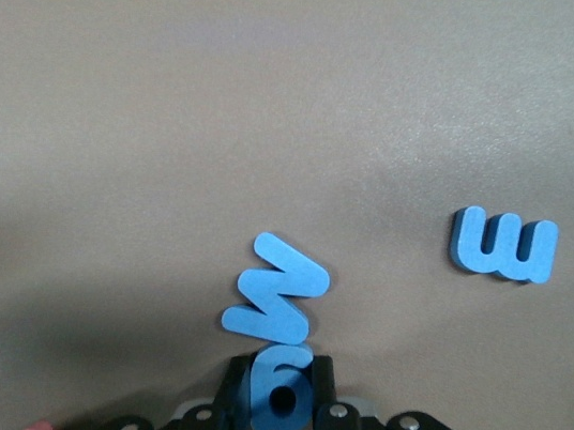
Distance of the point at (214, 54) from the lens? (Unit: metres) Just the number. 0.164
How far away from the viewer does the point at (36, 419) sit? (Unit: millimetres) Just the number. 160
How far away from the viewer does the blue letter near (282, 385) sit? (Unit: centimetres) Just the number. 15.1
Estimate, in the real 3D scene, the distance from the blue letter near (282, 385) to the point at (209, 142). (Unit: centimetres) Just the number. 9.6
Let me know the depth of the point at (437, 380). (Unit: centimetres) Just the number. 15.5
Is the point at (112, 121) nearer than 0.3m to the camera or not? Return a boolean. True
